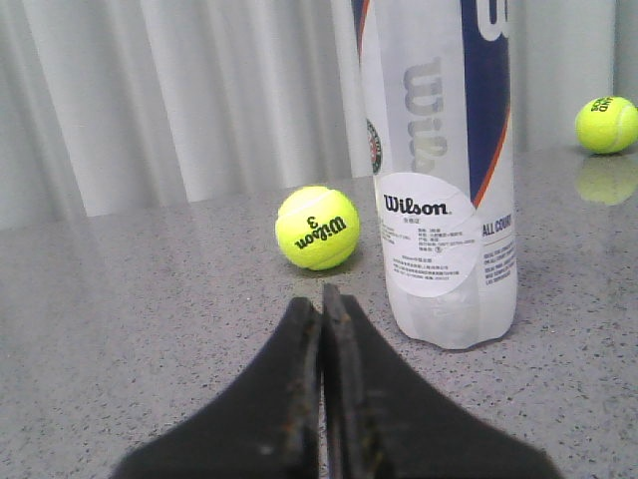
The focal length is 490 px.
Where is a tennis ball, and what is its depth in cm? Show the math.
Pixel: (317, 227)
Edge pixels: (277, 218), (358, 237)
Apparent size = √((358 − 277)² + (237 − 218)²) = 83 px
Real size ≈ 6.5 cm
Depth = focal length × real size ÷ apparent size = 490 × 6.5 ÷ 83 = 38.4 cm
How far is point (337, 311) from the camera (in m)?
0.10
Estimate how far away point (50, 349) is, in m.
0.35
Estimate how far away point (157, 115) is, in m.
0.66
